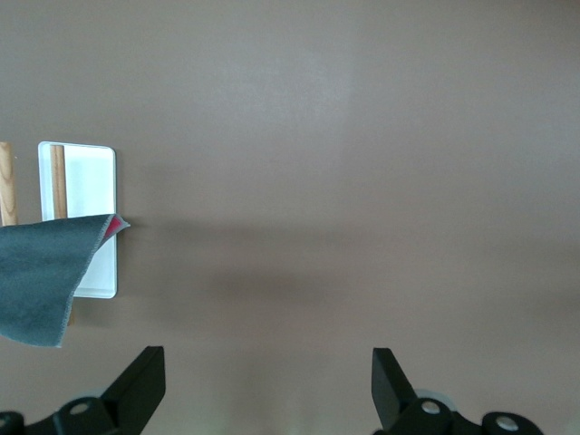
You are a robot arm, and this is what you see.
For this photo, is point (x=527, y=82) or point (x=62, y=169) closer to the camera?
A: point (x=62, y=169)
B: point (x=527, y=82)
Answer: A
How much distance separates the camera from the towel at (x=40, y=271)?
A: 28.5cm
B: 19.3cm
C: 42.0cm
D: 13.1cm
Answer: C
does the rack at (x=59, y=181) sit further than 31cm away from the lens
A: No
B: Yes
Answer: B
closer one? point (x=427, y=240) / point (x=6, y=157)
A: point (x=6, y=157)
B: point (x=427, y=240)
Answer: A
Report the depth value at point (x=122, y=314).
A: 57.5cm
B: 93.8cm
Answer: A
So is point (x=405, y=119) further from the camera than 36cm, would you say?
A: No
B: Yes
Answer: B
